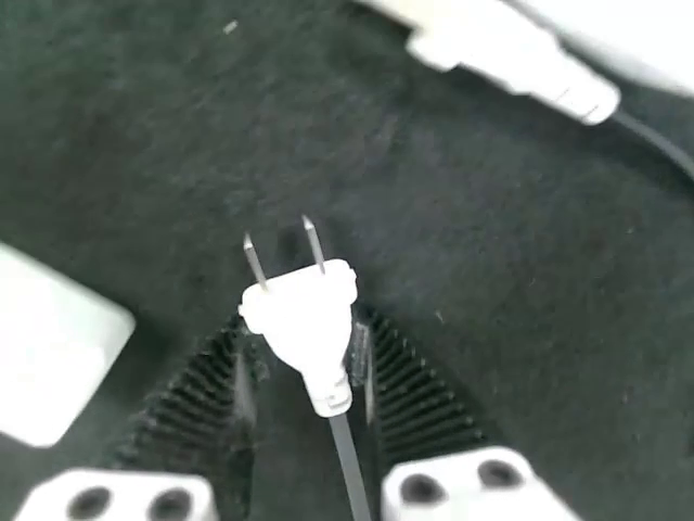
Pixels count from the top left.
In this picture, how far from the camera is point (664, 283)?
1: 27.3 centimetres
2: 18.8 centimetres
3: 39.6 centimetres
4: 13.0 centimetres
4
How far off is point (150, 423) from whoever took this picture?
1: 14.6 centimetres
2: 24.6 centimetres
3: 5.2 centimetres
4: 8.7 centimetres
4
Let me know the depth of the black tabletop seen at (466, 240).
1: 12.0 centimetres
2: 17.8 centimetres
1
Q: distance between the white two-prong plug seen at (298, 315) and the black tabletop seen at (466, 240)?
1: 2.8 centimetres
2: 7.3 centimetres
3: 1.7 centimetres
4: 4.5 centimetres
4
